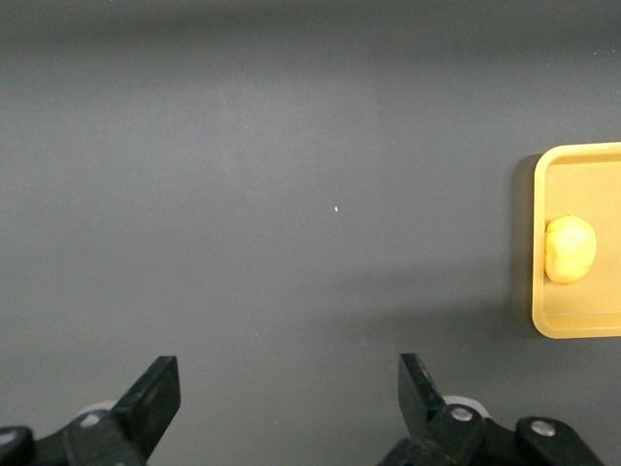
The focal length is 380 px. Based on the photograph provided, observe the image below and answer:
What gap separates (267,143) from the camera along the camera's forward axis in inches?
20.67

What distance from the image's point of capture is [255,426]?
1.899 feet

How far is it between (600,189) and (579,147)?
0.246ft

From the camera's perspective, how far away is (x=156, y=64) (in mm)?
517

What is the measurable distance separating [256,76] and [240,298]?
0.315 m

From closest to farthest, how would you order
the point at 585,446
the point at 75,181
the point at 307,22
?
the point at 585,446, the point at 307,22, the point at 75,181

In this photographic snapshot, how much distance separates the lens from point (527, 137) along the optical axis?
1.681 ft

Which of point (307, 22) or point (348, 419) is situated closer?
point (307, 22)

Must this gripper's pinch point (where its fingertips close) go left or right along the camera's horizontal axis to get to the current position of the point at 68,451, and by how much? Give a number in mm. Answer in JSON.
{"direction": "left", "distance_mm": 52}

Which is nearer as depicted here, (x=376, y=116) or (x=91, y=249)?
(x=376, y=116)

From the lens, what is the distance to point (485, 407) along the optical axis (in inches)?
22.16

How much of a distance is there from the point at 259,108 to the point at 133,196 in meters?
0.222

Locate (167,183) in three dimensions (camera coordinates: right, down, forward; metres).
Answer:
(-0.209, -0.076, 0.537)

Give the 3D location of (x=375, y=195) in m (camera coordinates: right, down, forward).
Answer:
(0.088, -0.058, 0.529)

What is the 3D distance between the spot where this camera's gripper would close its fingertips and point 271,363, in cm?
42.4

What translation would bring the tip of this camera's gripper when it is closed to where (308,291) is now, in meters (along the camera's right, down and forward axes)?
(0.002, 0.017, 0.386)

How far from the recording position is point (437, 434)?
9.7cm

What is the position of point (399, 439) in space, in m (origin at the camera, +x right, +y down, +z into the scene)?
(0.132, 0.310, 0.574)

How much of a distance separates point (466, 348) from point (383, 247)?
0.642ft

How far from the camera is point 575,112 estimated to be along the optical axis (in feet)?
1.662

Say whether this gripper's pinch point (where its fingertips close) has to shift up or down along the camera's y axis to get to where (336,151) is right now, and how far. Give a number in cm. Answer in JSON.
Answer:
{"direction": "up", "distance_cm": 18.1}

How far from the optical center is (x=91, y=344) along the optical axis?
22.47 inches

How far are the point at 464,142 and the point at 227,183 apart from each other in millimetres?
335

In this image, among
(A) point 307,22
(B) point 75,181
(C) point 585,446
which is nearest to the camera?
(C) point 585,446

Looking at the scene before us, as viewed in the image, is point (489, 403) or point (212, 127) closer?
point (212, 127)

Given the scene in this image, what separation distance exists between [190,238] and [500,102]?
0.472 metres

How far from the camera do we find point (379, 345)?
556mm
